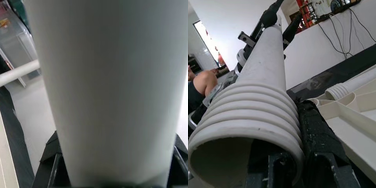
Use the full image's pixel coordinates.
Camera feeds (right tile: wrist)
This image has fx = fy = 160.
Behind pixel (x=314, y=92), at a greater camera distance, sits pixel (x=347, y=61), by 125 mm.
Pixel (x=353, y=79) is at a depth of 348 mm.
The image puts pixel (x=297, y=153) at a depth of 60 mm.
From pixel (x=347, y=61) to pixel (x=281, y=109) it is 605 mm.
